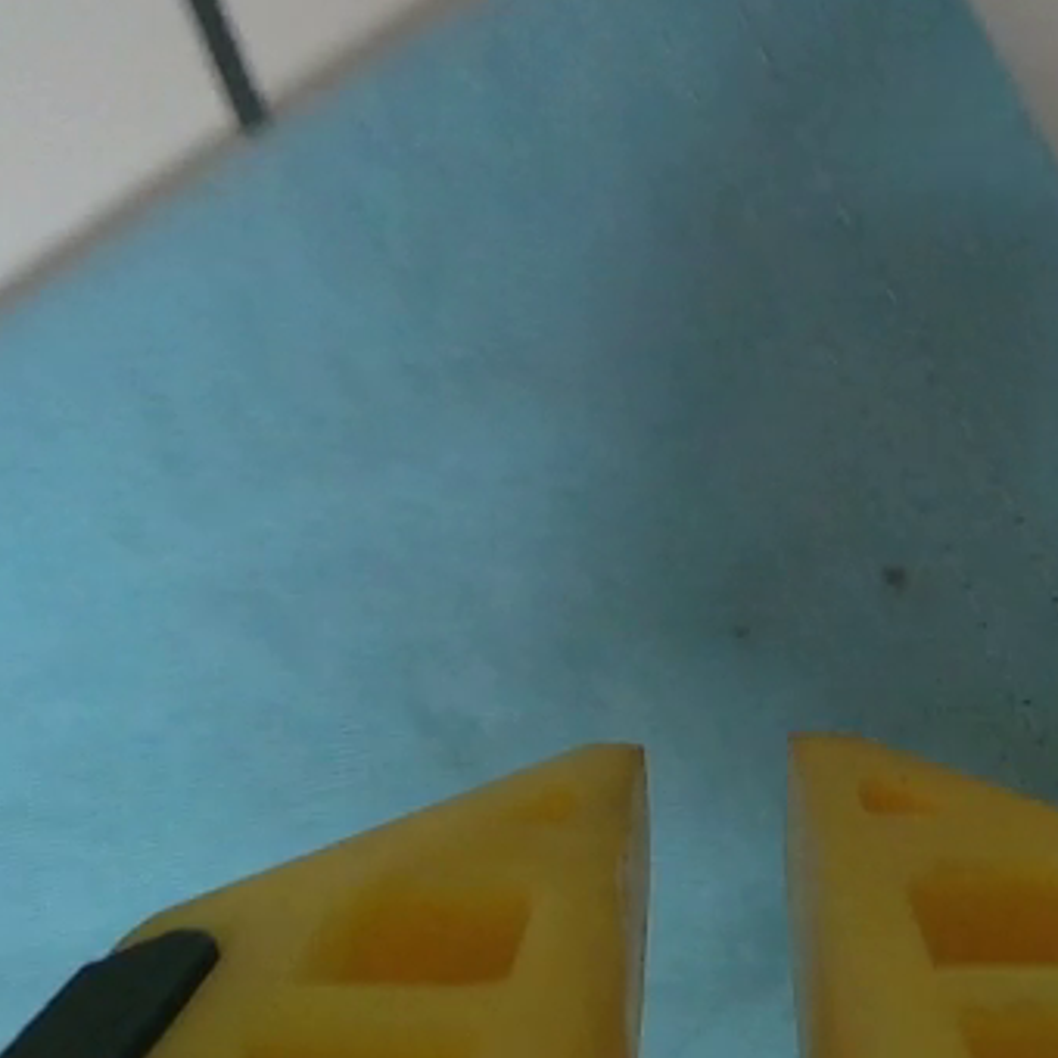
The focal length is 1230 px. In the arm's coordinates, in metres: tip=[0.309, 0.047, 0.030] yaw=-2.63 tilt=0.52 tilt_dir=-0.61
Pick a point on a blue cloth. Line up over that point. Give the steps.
Blue cloth: pixel (664, 371)
Where the gripper would land: (770, 722)
Gap right in the picture: about -0.009 m
Gap up in the picture: about 0.033 m
Picture right, in the arm's axes = (cos(yaw), sin(yaw)) = (cos(-2.63), sin(-2.63)) = (-0.872, -0.490)
Picture up, in the arm's axes = (-sin(yaw), cos(yaw)) = (0.490, -0.872)
Move = gap right * picture right + gap up * picture up = -0.009 * (-0.872, -0.490) + 0.033 * (0.490, -0.872) = (0.024, -0.024) m
New position = tip + move = (0.309, 0.047) + (0.024, -0.024) = (0.333, 0.023) m
Length of the move = sqrt(0.024^2 + (-0.024)^2) = 0.034 m
Lined up before the move (within 0.02 m)? 0.034 >= 0.02, so no
